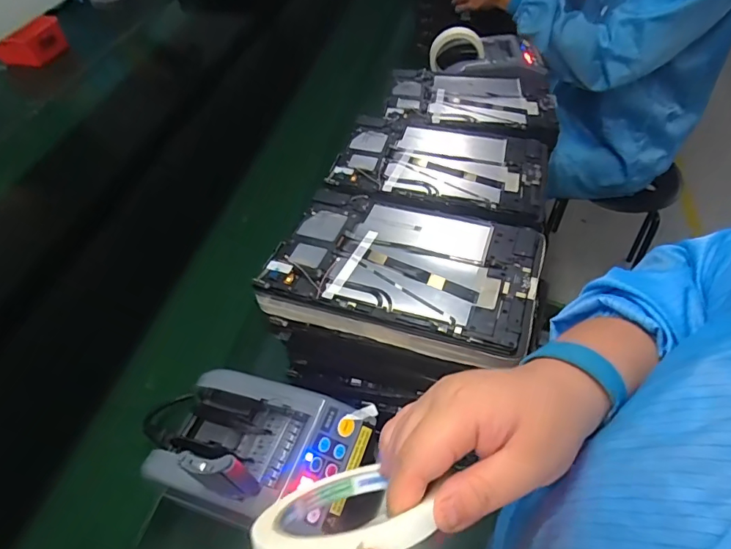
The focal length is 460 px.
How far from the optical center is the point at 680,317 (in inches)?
10.46

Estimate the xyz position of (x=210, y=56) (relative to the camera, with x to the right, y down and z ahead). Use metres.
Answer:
(-0.479, -0.678, 1.492)

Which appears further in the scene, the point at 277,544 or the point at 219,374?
the point at 219,374

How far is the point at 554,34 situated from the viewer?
85.2cm

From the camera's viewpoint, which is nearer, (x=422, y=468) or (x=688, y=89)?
(x=422, y=468)

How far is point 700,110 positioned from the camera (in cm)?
102.4

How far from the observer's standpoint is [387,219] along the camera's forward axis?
0.479m

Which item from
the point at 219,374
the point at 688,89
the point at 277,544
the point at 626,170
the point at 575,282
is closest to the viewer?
the point at 277,544

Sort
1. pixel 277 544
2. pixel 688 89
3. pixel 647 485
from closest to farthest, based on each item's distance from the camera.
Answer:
pixel 647 485
pixel 277 544
pixel 688 89

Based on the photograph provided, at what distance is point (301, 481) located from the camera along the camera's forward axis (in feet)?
1.227

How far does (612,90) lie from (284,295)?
0.873 metres

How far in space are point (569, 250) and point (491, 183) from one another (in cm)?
130.0

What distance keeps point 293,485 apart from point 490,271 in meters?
0.244

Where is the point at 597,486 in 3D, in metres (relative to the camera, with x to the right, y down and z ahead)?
(0.107, 0.098, 0.204)

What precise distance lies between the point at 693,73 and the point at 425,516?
1090mm

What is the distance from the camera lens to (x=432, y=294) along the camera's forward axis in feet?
1.331

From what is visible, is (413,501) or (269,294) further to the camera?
(269,294)

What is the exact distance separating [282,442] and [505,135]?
45.0 centimetres

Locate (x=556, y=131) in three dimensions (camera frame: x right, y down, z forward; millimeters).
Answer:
(259, -194, 608)

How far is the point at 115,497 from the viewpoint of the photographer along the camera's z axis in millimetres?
520

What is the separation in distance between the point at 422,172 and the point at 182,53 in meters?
1.246

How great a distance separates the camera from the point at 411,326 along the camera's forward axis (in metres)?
0.384

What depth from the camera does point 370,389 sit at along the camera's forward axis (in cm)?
47.5
